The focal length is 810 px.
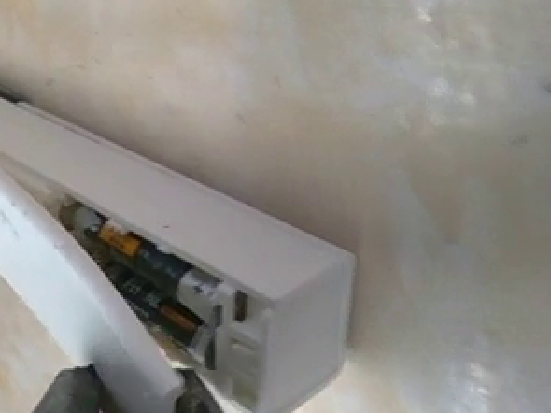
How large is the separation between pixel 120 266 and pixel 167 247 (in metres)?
0.016

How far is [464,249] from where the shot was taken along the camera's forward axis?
0.130 meters

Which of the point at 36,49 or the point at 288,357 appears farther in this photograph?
the point at 36,49

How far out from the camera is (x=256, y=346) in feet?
0.442

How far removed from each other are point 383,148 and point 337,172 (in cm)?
1.1

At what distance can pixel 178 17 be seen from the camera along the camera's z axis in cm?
15.2

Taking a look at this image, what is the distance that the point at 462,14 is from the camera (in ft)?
0.378

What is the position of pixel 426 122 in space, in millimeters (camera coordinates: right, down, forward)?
(22, -12, 126)

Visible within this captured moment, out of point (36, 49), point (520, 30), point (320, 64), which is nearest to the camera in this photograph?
point (520, 30)

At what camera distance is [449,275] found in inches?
5.28

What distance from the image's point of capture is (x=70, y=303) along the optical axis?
14.5 centimetres

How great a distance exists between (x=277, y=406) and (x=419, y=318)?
1.13 inches

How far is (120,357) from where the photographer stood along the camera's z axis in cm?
13.1

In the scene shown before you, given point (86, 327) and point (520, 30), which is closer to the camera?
point (520, 30)

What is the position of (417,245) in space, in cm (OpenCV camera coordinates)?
(2.3, 0.7, 13.7)

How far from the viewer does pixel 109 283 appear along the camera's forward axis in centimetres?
14.0

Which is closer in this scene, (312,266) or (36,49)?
(312,266)

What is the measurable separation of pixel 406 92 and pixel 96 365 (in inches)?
2.75

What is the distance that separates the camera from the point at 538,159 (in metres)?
0.117

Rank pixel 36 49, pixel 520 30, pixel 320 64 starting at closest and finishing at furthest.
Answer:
pixel 520 30
pixel 320 64
pixel 36 49

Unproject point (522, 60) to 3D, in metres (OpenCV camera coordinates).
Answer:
(0.031, -0.019, 0.113)

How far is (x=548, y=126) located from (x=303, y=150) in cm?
4.4

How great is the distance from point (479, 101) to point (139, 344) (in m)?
0.063
